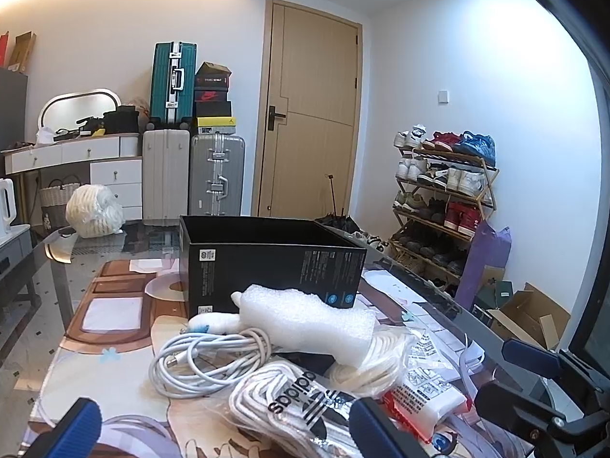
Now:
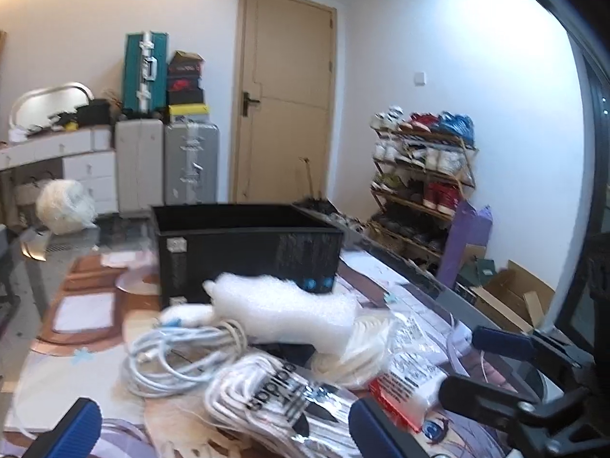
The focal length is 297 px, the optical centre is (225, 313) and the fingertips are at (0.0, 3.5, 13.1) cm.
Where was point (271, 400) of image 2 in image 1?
[291, 404]
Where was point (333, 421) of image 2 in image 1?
[347, 426]
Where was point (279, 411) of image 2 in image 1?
[299, 415]
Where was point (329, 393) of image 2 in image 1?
[346, 401]
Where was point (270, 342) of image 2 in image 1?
[293, 351]
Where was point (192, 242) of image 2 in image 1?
[220, 253]
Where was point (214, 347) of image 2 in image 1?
[239, 353]
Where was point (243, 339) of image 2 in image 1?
[267, 347]
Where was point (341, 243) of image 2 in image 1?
[363, 261]
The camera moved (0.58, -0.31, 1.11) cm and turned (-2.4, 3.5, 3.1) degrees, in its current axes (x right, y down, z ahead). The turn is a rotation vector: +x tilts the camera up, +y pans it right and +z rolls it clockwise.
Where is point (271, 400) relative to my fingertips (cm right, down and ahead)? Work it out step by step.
Same point in image 1: (291, 404)
Lens distortion: too large to triangulate
Depth ≈ 14.5 cm
Right of the camera ≈ 2.3 cm
Down from the camera ≈ 4.4 cm
From the fingertips = (right, down, depth) − fingertips = (2.3, 4.4, 14.5) − (0.0, 3.5, 13.1) = (2.3, 0.9, 1.4) cm
Would closing now pinch that exact spot? maybe
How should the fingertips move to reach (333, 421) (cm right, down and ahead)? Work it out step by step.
Same point in image 1: (347, 426)
Lens distortion: too large to triangulate
Depth ≈ 13.5 cm
Right of the camera ≈ 5.4 cm
Down from the camera ≈ 5.4 cm
From the fingertips = (right, down, depth) − fingertips = (5.4, 5.4, 13.5) − (0.0, 3.5, 13.1) = (5.4, 1.9, 0.4) cm
Would closing now pinch that exact spot? no
